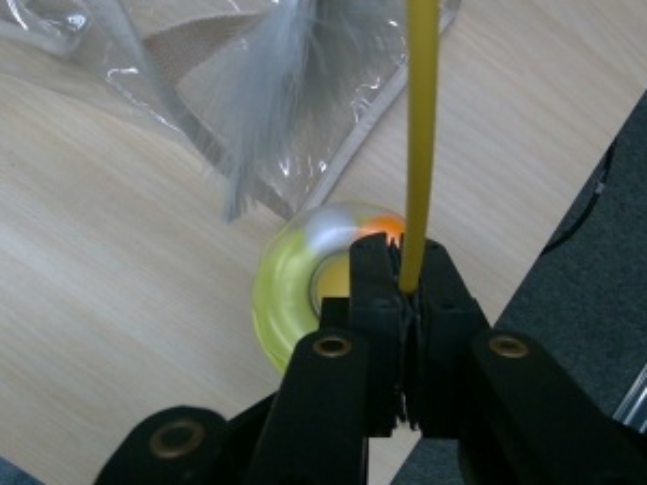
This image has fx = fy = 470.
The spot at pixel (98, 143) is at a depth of 33 cm.
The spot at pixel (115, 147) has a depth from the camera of 33 cm.
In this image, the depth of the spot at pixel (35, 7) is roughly 33 cm.
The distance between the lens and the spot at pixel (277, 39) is 34 cm.
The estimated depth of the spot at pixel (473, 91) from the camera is 34 cm.
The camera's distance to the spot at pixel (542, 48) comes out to 35 cm.
